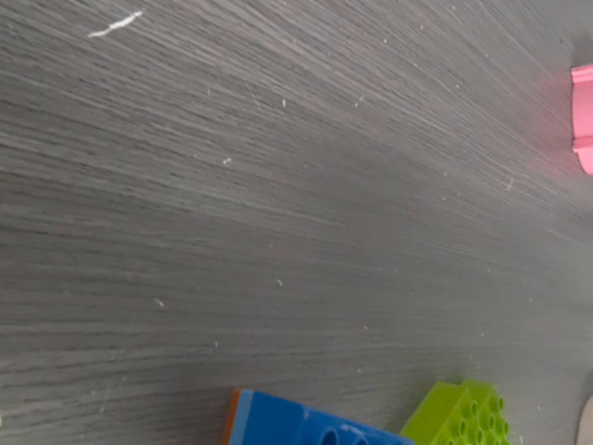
the spot at pixel (194, 11) range from camera: 0.200 m.
true distance the spot at pixel (336, 321) to the spot at pixel (470, 419): 0.110 m.
real distance the spot at pixel (493, 230) to the spot at pixel (359, 365): 0.180 m.
camera-to-spot at pixel (493, 230) distance: 0.412 m.
distance from camera to the spot at pixel (359, 365): 0.277 m.
the spot at pixel (422, 302) → the spot at pixel (22, 76) length: 0.244 m.
closer one (the spot at pixel (22, 76), the spot at pixel (422, 302)): The spot at pixel (22, 76).
depth reading for the spot at pixel (470, 419): 0.320 m.
